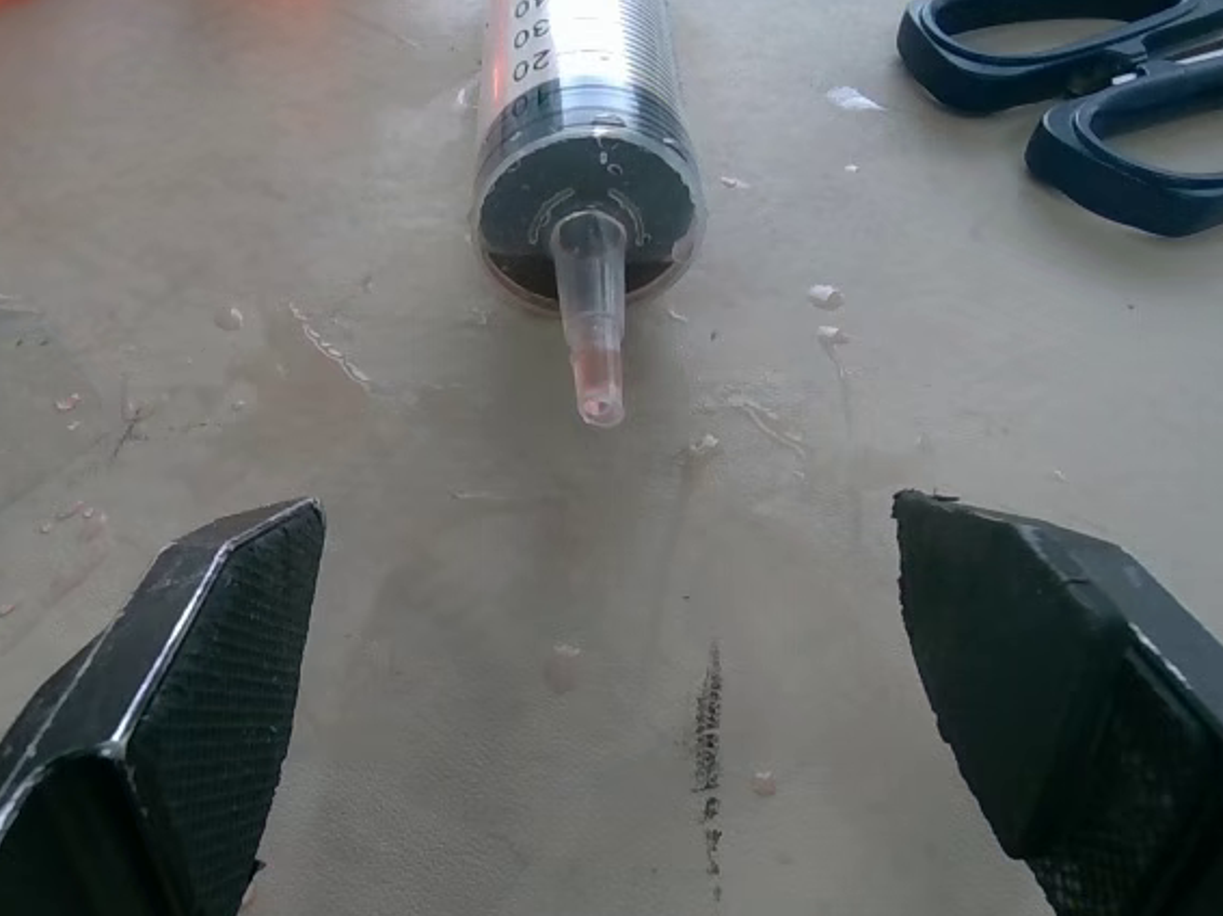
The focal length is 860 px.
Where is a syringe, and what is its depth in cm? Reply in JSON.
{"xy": [588, 182], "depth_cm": 13.3}
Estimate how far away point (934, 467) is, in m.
0.134
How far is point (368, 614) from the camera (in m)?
0.124
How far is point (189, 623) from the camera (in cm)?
6.8
